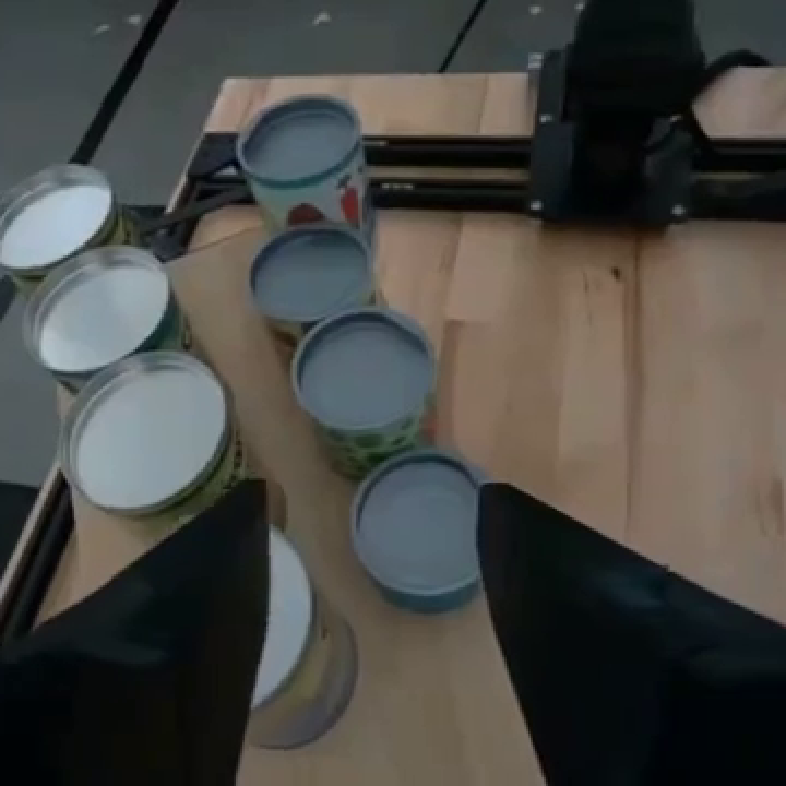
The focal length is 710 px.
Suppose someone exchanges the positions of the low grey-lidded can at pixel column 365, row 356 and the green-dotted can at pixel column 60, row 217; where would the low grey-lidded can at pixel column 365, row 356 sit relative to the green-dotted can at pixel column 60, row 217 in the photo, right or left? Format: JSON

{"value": "left"}

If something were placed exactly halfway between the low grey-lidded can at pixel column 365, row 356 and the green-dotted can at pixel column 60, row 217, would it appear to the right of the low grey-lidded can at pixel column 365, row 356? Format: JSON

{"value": "no"}

